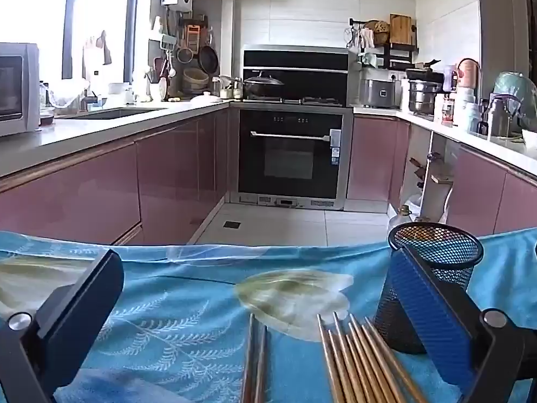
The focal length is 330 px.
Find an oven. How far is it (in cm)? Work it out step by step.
Position in the image: (293, 149)
Edges: (232, 152), (348, 159)
Span in the image = sqrt((348 - 232)^2 + (159 - 152)^2) = 116 px
Actual span ≈ 89.5 cm
Distance from the camera = focal length * actual span / span in the image = 330 * 89.5 / 116 = 254.6 cm
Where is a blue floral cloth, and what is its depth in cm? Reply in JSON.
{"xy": [151, 401], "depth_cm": 18.9}
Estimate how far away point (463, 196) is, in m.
1.204
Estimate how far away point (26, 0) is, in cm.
120.0
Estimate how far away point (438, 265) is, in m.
0.217
